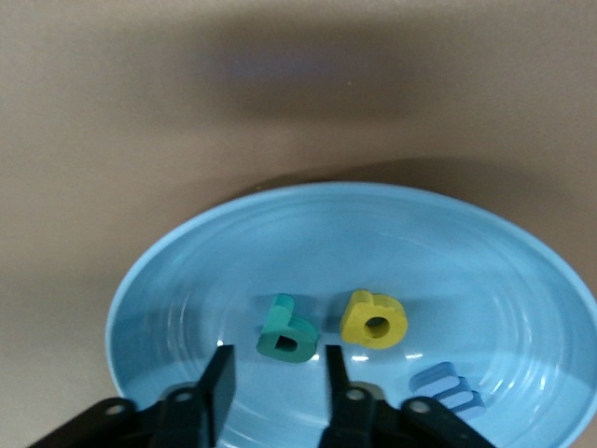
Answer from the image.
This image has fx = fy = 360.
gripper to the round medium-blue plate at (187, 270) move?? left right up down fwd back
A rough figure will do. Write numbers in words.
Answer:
left: thirty-four millimetres, up: forty-eight millimetres, back: twenty millimetres
